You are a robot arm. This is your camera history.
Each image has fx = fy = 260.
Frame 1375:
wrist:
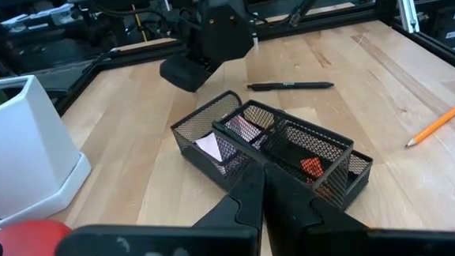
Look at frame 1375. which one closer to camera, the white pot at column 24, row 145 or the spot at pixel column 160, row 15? The white pot at column 24, row 145 is closer to the camera.
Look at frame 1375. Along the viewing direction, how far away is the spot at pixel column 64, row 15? Maybe 180.1 centimeters.
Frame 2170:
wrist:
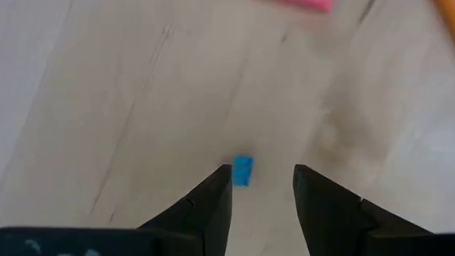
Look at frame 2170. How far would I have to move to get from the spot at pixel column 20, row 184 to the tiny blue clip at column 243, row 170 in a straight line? The distance is about 11.9 centimeters.
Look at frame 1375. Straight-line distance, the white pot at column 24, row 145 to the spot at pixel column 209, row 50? Roughly 22.9 centimeters.
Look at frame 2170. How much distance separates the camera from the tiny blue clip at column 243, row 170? I'd estimate 14.4 centimeters.
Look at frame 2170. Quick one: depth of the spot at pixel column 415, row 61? 14.9 centimeters, roughly.
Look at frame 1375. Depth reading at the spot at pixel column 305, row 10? It's about 59.6 centimeters away.
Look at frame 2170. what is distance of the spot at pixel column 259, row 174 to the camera About 14.5 centimeters.
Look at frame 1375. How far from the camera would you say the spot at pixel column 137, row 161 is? Roughly 36.8 centimeters from the viewpoint.
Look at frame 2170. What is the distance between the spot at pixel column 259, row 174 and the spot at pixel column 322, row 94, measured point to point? approx 5.8 centimeters
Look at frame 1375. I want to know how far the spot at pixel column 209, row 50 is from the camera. I'd estimate 31.8 centimeters.
